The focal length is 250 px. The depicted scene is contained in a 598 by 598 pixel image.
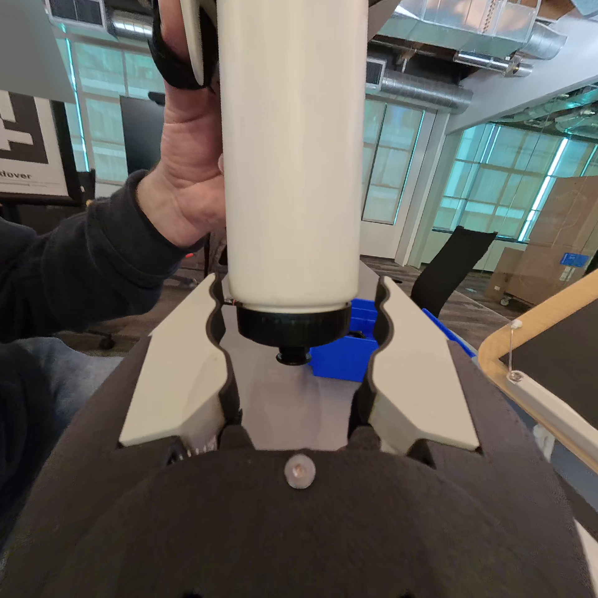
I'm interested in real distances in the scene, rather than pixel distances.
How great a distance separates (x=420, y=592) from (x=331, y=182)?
0.112m

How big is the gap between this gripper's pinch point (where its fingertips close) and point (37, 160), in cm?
78.4

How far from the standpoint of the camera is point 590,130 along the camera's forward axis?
4.155 meters

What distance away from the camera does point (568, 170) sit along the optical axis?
15.730 ft

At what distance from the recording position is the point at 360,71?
0.102 m

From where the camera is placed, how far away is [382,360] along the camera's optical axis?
7.9 cm

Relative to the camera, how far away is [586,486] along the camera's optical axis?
0.349 meters

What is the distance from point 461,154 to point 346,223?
622.7 cm

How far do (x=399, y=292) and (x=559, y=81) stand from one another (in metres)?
4.342

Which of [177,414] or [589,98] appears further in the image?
[589,98]

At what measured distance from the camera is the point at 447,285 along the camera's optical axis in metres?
1.150

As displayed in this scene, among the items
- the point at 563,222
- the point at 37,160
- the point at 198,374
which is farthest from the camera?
the point at 563,222

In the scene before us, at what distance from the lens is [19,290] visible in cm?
29.1

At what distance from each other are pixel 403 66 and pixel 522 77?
5.285ft

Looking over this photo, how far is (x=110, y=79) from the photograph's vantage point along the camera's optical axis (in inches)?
161.65

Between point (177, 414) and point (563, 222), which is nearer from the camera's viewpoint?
point (177, 414)

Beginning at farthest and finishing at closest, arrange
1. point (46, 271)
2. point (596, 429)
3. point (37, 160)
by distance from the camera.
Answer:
point (37, 160)
point (46, 271)
point (596, 429)

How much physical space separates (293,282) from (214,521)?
8.0 cm

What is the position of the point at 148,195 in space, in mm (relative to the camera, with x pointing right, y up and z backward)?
(-141, 97, -235)

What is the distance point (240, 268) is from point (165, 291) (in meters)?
2.778

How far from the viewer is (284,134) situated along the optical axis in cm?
9.7

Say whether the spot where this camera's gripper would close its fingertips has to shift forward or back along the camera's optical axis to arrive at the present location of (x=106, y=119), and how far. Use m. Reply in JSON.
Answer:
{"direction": "forward", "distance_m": 4.138}

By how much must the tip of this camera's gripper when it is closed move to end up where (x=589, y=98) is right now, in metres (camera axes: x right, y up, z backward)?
(3.714, 2.552, -3.056)

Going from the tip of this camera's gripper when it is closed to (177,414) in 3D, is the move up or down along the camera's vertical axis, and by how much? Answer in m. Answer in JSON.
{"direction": "down", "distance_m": 0.044}

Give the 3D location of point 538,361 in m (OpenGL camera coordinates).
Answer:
(0.248, -0.065, -0.260)

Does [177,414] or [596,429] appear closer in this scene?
[177,414]

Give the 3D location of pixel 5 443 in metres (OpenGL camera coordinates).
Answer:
(-0.319, -0.157, -0.273)
